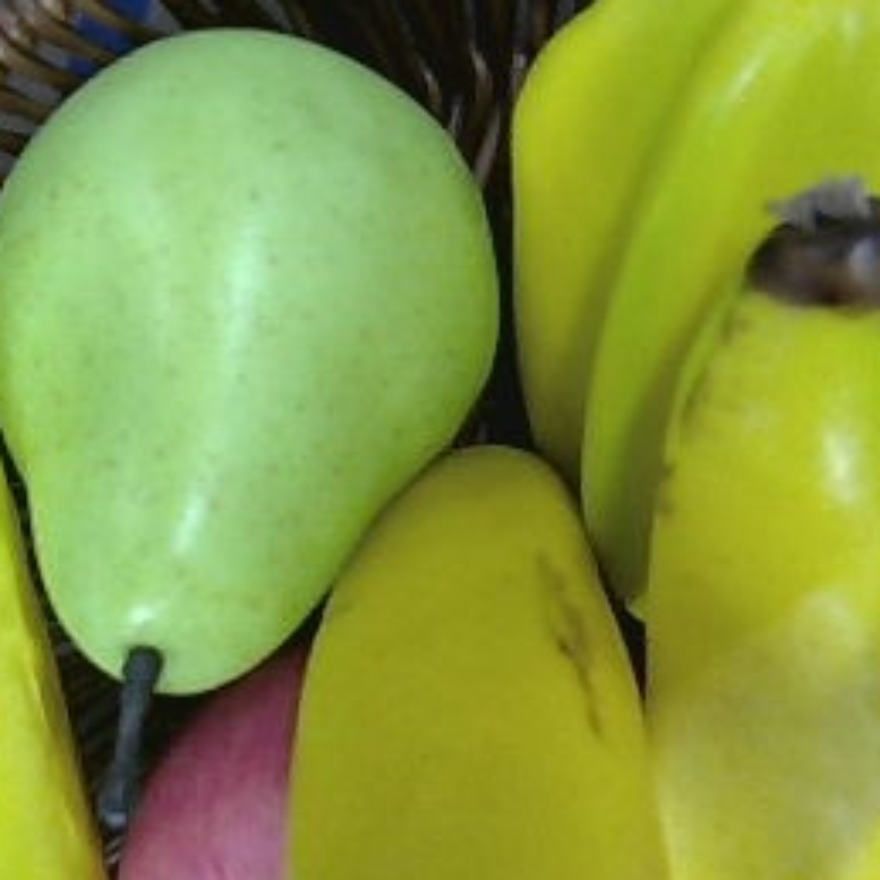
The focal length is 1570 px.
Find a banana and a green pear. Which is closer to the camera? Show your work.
Banana: pixel (830, 490), depth ~ 15.7 cm
Green pear: pixel (239, 290), depth ~ 19.4 cm
Depths: 15.7 < 19.4
Closer: banana
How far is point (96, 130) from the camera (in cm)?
20.1
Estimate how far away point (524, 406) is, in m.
0.225
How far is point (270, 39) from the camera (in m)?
0.204
